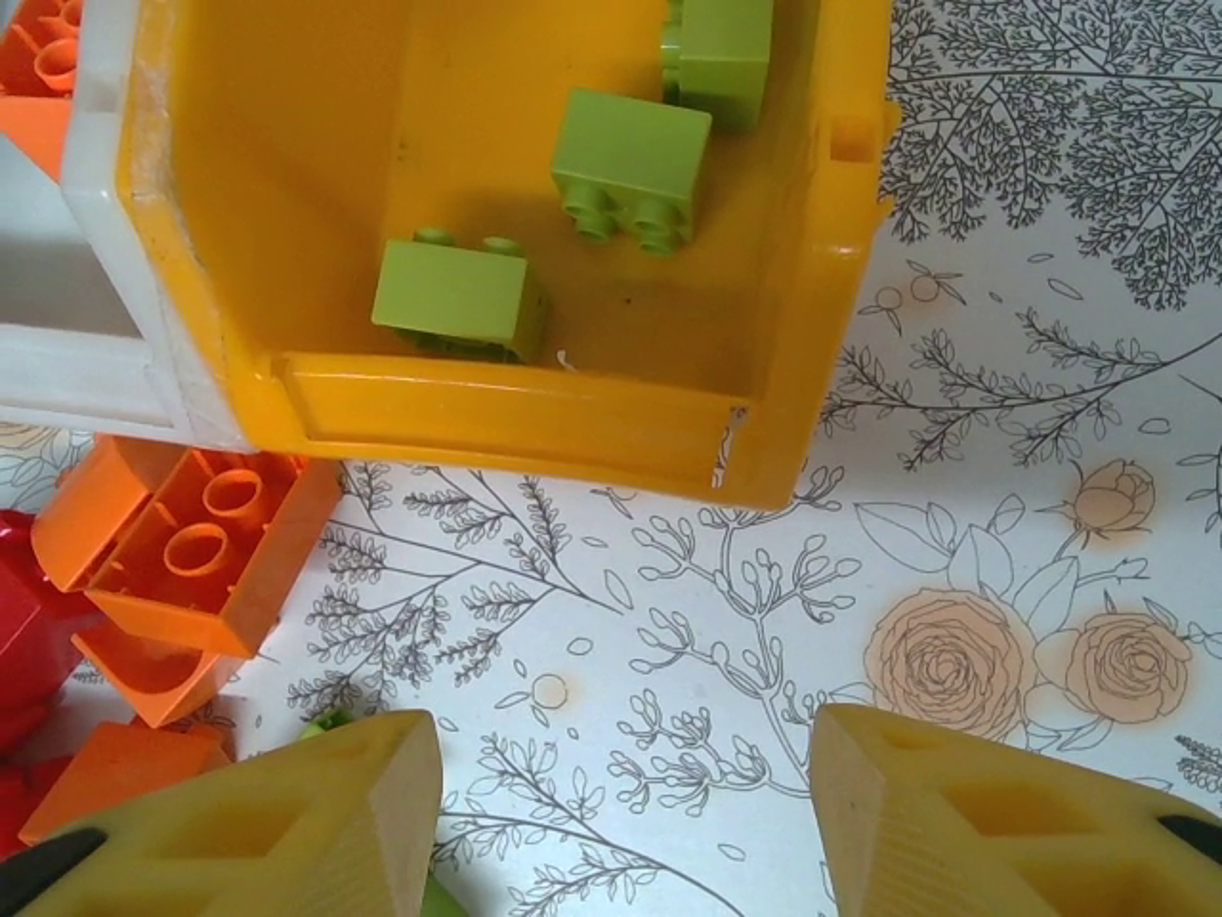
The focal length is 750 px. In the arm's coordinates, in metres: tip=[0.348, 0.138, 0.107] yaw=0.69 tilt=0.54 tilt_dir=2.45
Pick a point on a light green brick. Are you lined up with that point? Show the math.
Light green brick: pixel (715, 39)
Spot straight below the gripper: (663, 636)
Gap right in the picture ≈ 0.017 m
Gap up in the picture ≈ 0.130 m
Picture right, in the arm's axes = (cos(yaw), sin(yaw)) = (cos(0.69), sin(0.69)) = (0.771, 0.637)
Picture up, in the arm's axes = (-sin(yaw), cos(yaw)) = (-0.637, 0.771)
Move = gap right × picture right + gap up × picture up = 0.017 × (0.771, 0.637) + 0.130 × (-0.637, 0.771) = (-0.070, 0.111) m
Goal = tip + move = (0.348, 0.138) + (-0.070, 0.111) = (0.278, 0.249) m
Distance to move = √((-0.070)² + 0.111²) = 0.131 m
Lined up (within 0.02 m)? 0.131 ≥ 0.02, so no
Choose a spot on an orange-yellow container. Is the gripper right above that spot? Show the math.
Orange-yellow container: pixel (325, 128)
Spot straight below the gripper: (663, 636)
Gap right in the picture ≈ -0.069 m
Gap up in the picture ≈ 0.116 m
Picture right, in the arm's axes = (cos(yaw), sin(yaw)) = (cos(0.69), sin(0.69)) = (0.771, 0.637)
Picture up, in the arm's axes = (-sin(yaw), cos(yaw)) = (-0.637, 0.771)
Move = gap right × picture right + gap up × picture up = -0.069 × (0.771, 0.637) + 0.116 × (-0.637, 0.771) = (-0.127, 0.045) m
Goal = tip + move = (0.348, 0.138) + (-0.127, 0.045) = (0.221, 0.183) m
Distance to move = √((-0.127)² + 0.045²) = 0.135 m
Lined up (within 0.02 m)? 0.135 ≥ 0.02, so no
